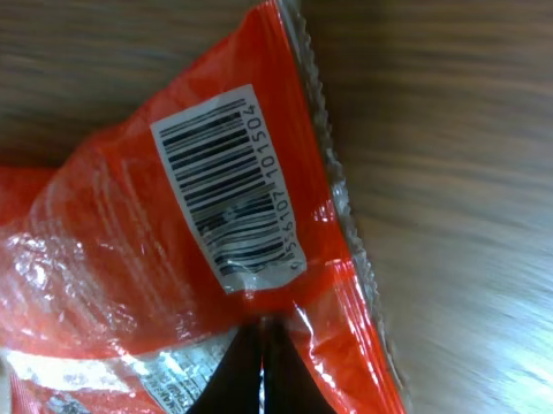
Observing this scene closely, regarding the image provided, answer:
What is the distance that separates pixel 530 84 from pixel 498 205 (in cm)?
2.5

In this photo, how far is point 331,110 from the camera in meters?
0.088

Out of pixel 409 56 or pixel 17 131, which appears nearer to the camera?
pixel 409 56

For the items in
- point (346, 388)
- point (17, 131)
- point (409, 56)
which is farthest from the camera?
point (17, 131)

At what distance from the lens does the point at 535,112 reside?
0.244 ft

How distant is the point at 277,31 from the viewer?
78 mm

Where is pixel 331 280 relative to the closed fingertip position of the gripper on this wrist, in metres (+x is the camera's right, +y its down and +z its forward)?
(0.018, -0.016, 0.000)

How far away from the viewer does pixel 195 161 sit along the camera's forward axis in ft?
0.282

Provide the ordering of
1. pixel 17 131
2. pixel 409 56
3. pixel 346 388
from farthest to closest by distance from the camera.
pixel 17 131 > pixel 346 388 > pixel 409 56

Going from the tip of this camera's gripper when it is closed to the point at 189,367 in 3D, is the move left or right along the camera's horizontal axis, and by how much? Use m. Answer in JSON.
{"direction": "left", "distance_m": 0.021}

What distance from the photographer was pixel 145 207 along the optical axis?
9.4 centimetres

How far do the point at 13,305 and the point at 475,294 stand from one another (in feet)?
0.447

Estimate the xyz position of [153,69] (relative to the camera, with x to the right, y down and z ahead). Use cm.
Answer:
(-3.3, -3.8, 10.0)

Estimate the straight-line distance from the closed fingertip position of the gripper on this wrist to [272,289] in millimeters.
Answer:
14

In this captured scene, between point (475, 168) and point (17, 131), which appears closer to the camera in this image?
point (475, 168)

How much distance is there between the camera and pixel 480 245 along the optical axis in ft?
0.289

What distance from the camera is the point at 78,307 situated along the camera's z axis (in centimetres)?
10.9

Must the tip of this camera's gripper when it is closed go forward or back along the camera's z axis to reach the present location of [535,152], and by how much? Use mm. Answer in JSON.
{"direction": "back", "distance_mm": 18}

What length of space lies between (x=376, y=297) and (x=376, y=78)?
0.184 feet

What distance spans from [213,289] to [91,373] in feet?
0.186

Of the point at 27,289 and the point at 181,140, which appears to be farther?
the point at 27,289

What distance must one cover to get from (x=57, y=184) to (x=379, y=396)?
10.9 cm

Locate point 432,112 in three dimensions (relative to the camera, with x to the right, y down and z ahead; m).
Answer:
(0.033, -0.020, 0.081)

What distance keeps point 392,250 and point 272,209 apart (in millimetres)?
33

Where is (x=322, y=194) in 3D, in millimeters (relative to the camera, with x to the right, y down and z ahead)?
(11, -3, 89)

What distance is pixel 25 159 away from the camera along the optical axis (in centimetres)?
13.4

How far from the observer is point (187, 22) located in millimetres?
92
